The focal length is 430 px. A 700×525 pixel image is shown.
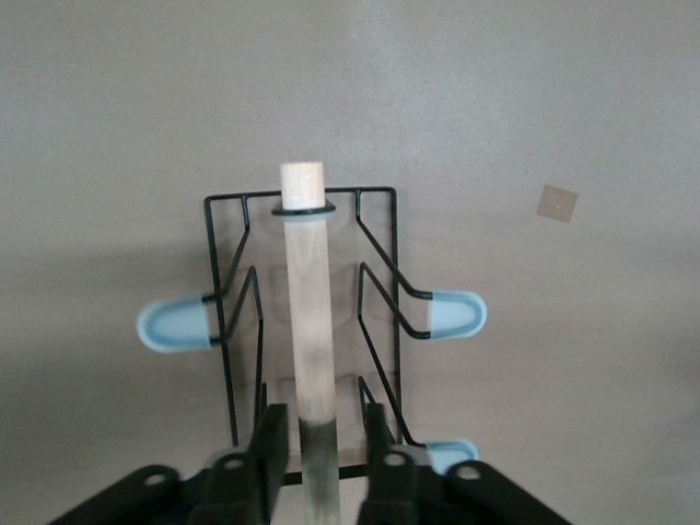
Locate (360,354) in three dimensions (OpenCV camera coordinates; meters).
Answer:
(0.005, 0.068, 0.328)

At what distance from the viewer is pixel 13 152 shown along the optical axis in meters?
0.274

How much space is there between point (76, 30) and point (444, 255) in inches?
11.26

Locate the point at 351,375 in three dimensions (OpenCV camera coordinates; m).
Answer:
(-0.001, 0.085, 0.331)

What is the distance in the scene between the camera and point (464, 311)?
0.163 m

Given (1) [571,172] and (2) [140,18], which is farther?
(1) [571,172]

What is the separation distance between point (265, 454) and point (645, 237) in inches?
13.50

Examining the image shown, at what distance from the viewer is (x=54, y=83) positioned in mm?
269

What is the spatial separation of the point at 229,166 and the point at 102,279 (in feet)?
0.393

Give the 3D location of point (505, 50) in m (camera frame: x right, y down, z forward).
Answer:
(0.107, -0.152, 0.295)

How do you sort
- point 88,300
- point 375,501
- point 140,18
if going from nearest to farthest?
point 375,501, point 140,18, point 88,300

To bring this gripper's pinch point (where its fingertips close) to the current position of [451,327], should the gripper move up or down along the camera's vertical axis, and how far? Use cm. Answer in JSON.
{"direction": "up", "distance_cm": 3.9}

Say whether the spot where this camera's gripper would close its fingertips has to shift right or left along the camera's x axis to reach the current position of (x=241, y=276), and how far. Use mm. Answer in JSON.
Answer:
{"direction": "left", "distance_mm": 71}

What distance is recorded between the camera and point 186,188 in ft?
0.952

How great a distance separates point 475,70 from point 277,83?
0.138m

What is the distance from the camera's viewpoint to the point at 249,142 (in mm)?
289

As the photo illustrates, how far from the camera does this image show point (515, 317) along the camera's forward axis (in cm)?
33.7

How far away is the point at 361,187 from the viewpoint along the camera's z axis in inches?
11.89

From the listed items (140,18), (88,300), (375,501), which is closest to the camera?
(375,501)

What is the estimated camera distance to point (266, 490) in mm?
124

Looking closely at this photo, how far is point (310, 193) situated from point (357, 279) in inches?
7.57

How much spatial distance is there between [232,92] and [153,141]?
6.2 centimetres

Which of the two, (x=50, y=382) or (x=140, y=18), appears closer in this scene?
(x=140, y=18)

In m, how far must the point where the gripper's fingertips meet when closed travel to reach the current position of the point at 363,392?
0.173

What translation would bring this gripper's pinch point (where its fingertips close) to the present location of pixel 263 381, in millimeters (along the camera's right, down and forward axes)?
(-59, 25, 160)

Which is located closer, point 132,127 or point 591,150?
point 132,127

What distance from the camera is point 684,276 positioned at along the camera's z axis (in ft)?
1.135
